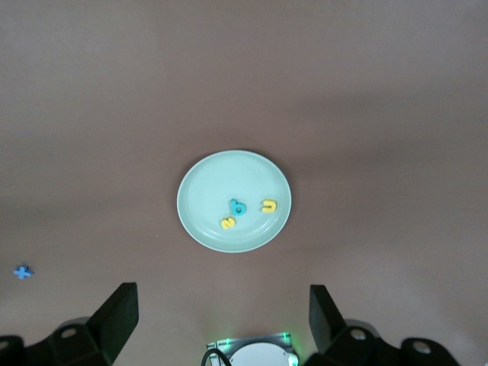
the blue plate at (234, 194) width, estimated: 20.2 cm
the blue plate at (234, 194) depth value: 52.9 cm
